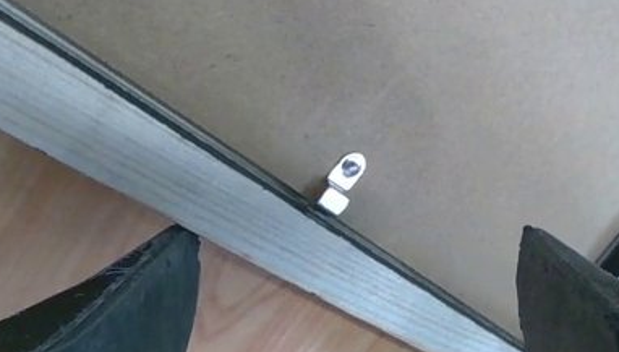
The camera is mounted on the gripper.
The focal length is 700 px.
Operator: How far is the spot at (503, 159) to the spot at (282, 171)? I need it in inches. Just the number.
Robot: 3
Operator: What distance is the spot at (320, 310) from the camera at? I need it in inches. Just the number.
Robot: 8
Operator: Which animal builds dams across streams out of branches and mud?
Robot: Beavers build dams across streams out of branches and mud.
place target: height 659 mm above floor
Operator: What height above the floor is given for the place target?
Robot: The place target's height is given as 659 mm above the floor.
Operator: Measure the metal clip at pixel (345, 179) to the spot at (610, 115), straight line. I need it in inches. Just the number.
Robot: 4
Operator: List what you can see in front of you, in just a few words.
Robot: Brown board, silvery frame edge, small metal clip, wooden surface, dark gripper fingers
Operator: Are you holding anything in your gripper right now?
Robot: No, the gripper's fingers are apart with nothing held between them.
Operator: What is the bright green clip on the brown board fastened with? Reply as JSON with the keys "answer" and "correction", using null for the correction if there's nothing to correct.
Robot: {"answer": "what looks like a screw or rivet", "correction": "the clip is silver, not bright green"}
